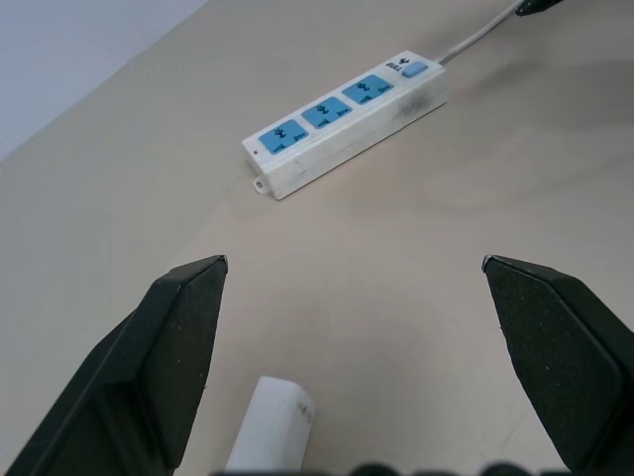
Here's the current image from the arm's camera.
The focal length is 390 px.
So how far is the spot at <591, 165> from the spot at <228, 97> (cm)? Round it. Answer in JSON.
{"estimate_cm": 34}
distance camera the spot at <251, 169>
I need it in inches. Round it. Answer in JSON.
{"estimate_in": 13}
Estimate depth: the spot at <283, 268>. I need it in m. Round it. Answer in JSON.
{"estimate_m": 0.26}
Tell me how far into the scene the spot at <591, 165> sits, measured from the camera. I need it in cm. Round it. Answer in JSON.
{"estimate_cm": 25}
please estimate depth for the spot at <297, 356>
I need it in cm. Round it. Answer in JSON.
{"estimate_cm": 22}
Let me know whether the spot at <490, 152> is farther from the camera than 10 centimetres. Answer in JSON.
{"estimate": true}
